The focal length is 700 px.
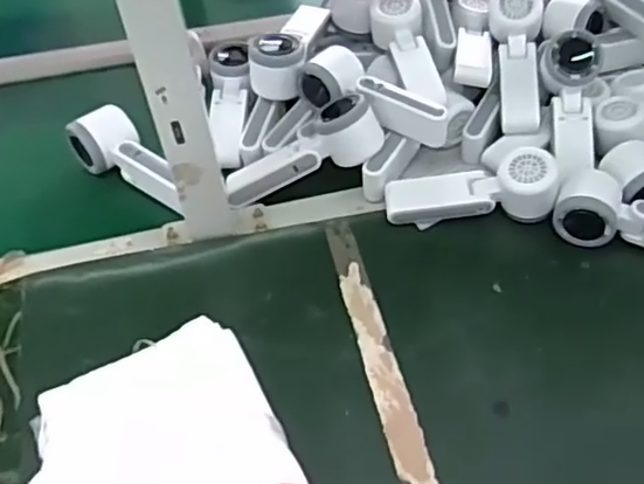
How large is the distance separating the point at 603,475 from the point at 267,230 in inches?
14.18

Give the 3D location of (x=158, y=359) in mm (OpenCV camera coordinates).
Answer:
(-124, 89, 556)

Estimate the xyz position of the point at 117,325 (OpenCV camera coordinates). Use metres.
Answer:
(-0.172, 0.070, 0.617)

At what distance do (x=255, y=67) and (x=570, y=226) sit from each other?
14.15 inches

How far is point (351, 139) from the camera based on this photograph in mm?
683

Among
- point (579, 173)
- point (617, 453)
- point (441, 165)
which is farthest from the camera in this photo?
point (441, 165)

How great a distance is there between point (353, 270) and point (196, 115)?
0.20m

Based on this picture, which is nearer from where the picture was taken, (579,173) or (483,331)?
(483,331)

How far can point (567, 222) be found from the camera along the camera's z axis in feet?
2.06

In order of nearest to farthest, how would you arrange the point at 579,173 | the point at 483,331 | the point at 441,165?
the point at 483,331 → the point at 579,173 → the point at 441,165

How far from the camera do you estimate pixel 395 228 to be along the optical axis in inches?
26.40

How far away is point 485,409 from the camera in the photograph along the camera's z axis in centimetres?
54.6

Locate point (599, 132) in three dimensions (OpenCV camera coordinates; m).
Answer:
(0.283, -0.112, 0.685)

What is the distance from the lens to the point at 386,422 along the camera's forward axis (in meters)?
0.55

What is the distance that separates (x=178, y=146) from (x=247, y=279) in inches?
5.42

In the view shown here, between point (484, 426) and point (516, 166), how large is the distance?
24.4cm

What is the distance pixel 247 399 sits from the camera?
0.54 m

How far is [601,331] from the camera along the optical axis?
0.58 metres

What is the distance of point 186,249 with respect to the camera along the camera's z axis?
0.67m

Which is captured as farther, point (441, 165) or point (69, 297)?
point (441, 165)

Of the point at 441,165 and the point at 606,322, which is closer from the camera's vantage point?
the point at 606,322

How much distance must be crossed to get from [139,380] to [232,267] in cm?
14.2

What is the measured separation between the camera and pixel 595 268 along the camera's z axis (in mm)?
627
